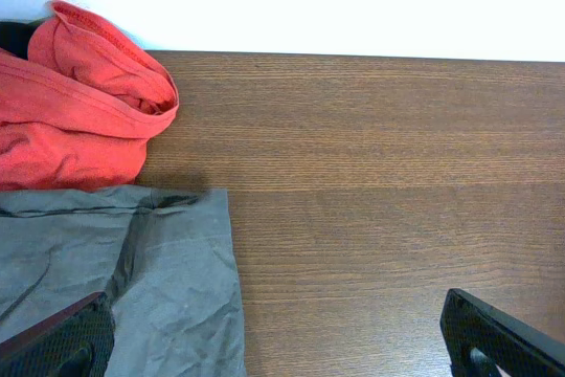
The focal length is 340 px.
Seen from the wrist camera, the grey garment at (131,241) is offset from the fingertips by 0.122 m left.
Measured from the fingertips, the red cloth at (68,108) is 0.284 m away.
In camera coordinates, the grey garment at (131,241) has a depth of 0.279 m.
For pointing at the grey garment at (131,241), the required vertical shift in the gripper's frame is down.
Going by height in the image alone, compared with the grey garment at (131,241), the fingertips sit lower.
